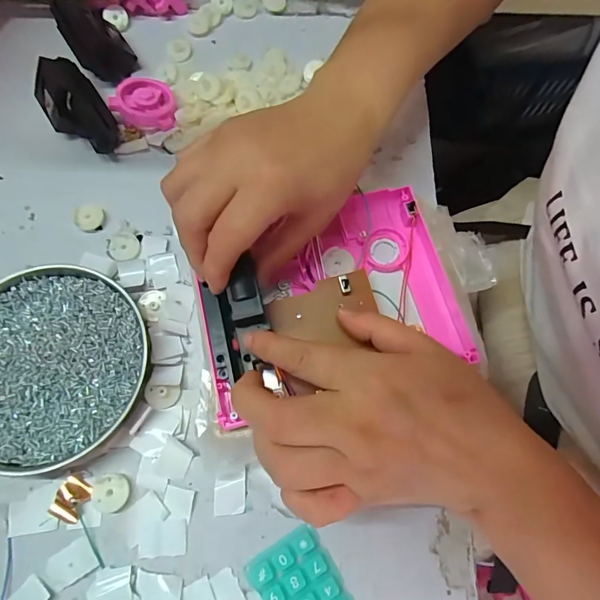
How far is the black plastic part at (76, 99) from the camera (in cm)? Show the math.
Edges: (41, 56), (105, 154)
True size: about 10.1 cm
Apparent size = sqrt((105 - 41)^2 + (154 - 56)^2) = 117 px
Focal length: about 390 px
Depth = focal length * true size / apparent size = 390 * 10.1 / 117 = 33.7 cm
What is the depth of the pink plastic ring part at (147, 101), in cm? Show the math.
Edges: (108, 105), (177, 105)
True size: about 6.1 cm
Apparent size = 177 - 108 = 69 px
Depth = focal length * true size / apparent size = 390 * 6.1 / 69 = 34.5 cm
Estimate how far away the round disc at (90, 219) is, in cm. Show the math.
Edges: (73, 219), (106, 219)
True size: about 2.7 cm
Apparent size = 106 - 73 = 33 px
Depth = focal length * true size / apparent size = 390 * 2.7 / 33 = 31.9 cm
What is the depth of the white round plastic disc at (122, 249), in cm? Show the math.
Edges: (107, 247), (141, 247)
True size: about 2.6 cm
Apparent size = 141 - 107 = 34 px
Depth = focal length * true size / apparent size = 390 * 2.6 / 34 = 29.8 cm
